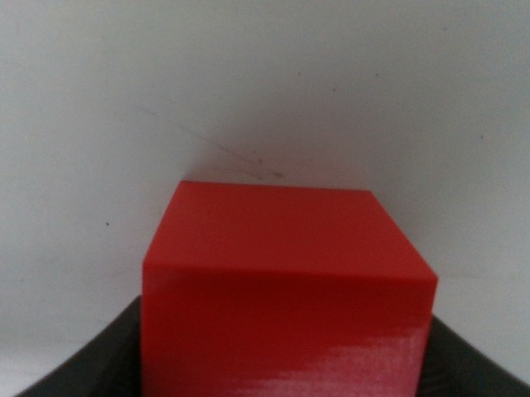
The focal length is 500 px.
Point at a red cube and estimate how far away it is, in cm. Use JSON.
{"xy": [287, 275], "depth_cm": 8.1}
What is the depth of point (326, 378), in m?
0.087
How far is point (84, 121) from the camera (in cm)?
12.0
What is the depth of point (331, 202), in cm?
11.6
